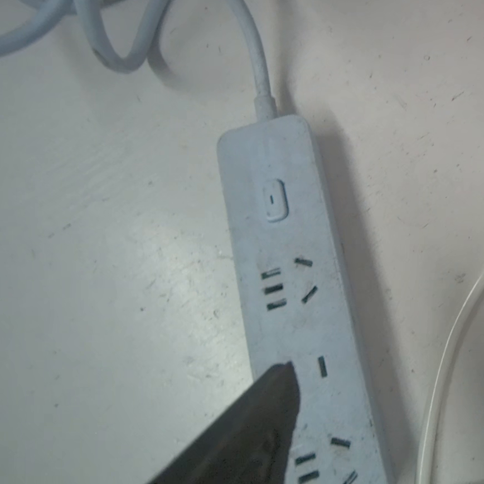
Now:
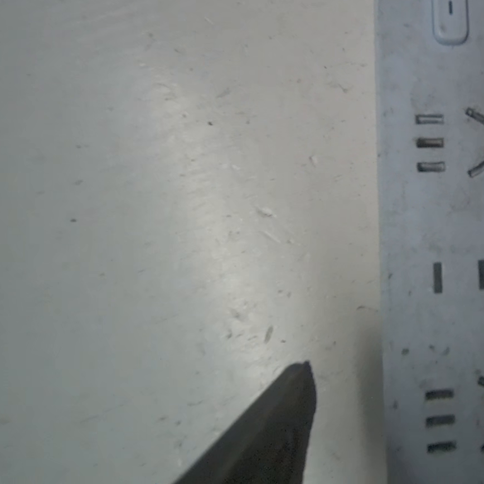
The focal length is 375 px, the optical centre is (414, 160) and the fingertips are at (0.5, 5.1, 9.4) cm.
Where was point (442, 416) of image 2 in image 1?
[309, 473]
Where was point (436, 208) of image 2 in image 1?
[284, 330]
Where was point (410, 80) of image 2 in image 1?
[254, 252]
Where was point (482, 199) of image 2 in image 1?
[314, 315]
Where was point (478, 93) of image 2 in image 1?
[300, 247]
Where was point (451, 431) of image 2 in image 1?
[318, 482]
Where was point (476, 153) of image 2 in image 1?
[305, 285]
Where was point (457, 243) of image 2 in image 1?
[301, 350]
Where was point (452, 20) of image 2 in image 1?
[274, 207]
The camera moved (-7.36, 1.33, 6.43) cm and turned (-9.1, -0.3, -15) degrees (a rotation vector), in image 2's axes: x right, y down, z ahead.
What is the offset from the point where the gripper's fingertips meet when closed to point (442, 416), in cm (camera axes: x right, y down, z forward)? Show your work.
Same point in image 1: (309, 473)
Lens distortion: small
With the camera's turn undone = (309, 473) rotated by (9.1, 0.3, 15) degrees = (259, 351)
Shift in x = 259 − 442 = -183 px
Pixels from centre = 259 − 414 = -155 px
Depth = (focal length × move right − pixels from centre × move ahead) / shift = (375 × (-7.36) − (-155) × 6.43) / (-183) = (-2760 − (-996.65)) / (-183) = -1763.35 / (-183) = 9.6 cm
Right of the camera ≈ 0.7 cm
Down from the camera ≈ 6.1 cm
Offset = (right, down, depth) − fingertips = (0.7, 6.1, 9.6) − (0.5, 5.1, 9.4) = (0.2, 1.0, 0.2) cm
Between the fingers? maybe
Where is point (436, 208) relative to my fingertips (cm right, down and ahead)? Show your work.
Same point in image 1: (284, 330)
Lens distortion: small
With the camera's turn undone = (284, 330) rotated by (9.1, 0.3, 15) degrees = (262, 227)
Shift in x = 262 − 436 = -174 px
Pixels from centre = 262 − 414 = -152 px
Depth = (focal length × move right − pixels from centre × move ahead) / shift = (375 × (-7.36) − (-152) × 6.43) / (-174) = (-2760 − (-977.36)) / (-174) = -1782.64 / (-174) = 10.2 cm
Right of the camera = (x − centre x) × depth / focal length = (436 − 414) × 10.2 / 375 = 0.6 cm
Down from the camera = (y − centre y) × depth / focal length = (208 − 160) × 10.2 / 375 = 1.3 cm
Offset = (right, down, depth) − fingertips = (0.6, 1.3, 10.2) − (0.5, 5.1, 9.4) = (0.1, -3.8, 0.8) cm
Between the fingers? no
